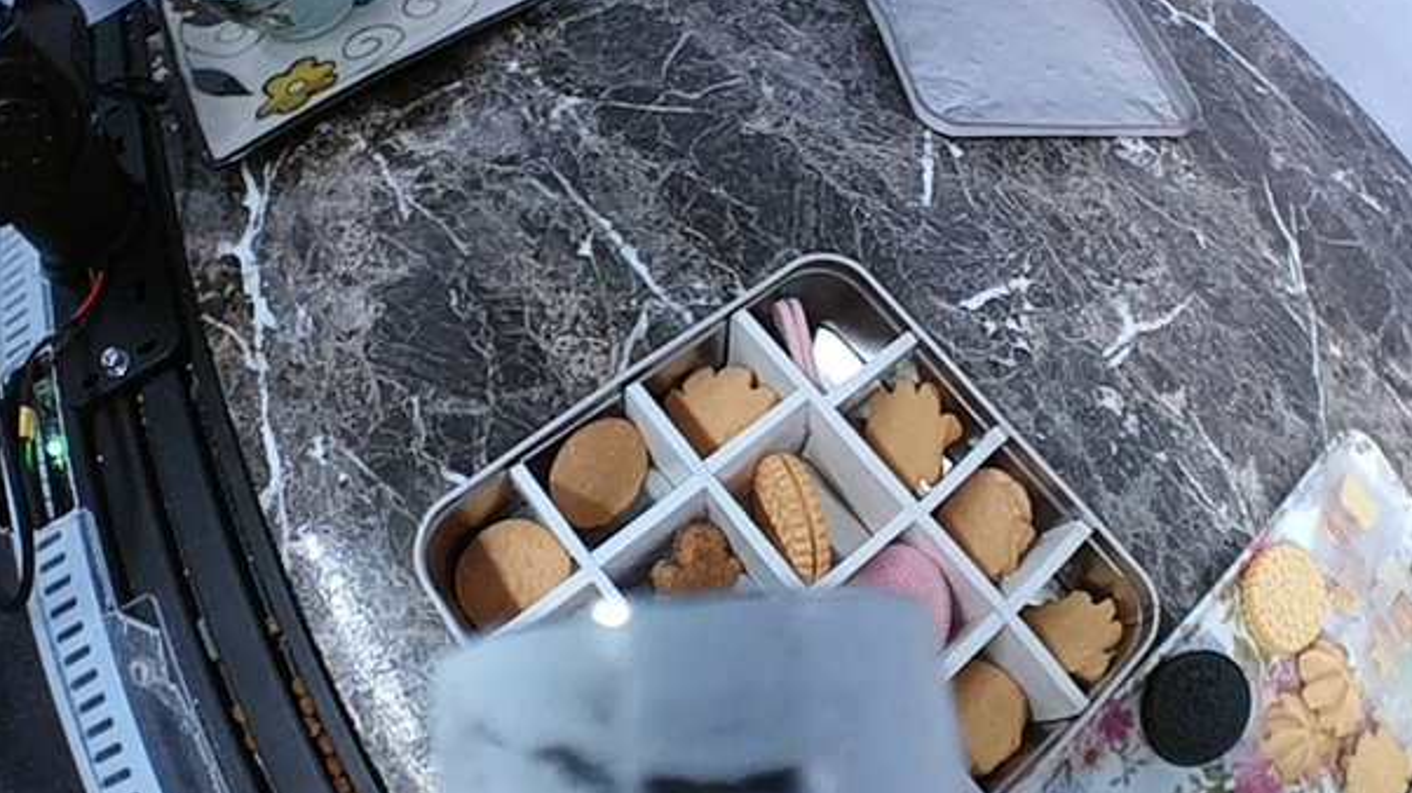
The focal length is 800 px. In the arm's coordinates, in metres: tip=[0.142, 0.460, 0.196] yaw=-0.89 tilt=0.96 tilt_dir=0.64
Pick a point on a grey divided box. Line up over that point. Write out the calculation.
Grey divided box: pixel (873, 346)
Going straight down, the gripper lands at: (667, 735)
Gap right in the picture ≈ 0.074 m
Gap up in the picture ≈ 0.134 m
Picture right, in the arm's axes = (cos(yaw), sin(yaw)) = (cos(-0.89), sin(-0.89)) = (0.629, -0.777)
Picture up, in the arm's axes = (-sin(yaw), cos(yaw)) = (0.777, 0.629)
Move = gap right * picture right + gap up * picture up = 0.074 * (0.629, -0.777) + 0.134 * (0.777, 0.629) = (0.151, 0.027) m
Target = tip + move = (0.142, 0.460) + (0.151, 0.027) = (0.293, 0.487) m
Length of the move = sqrt(0.151^2 + 0.027^2) = 0.153 m
Already lined up (within 0.02 m)? 0.153 >= 0.02, so no
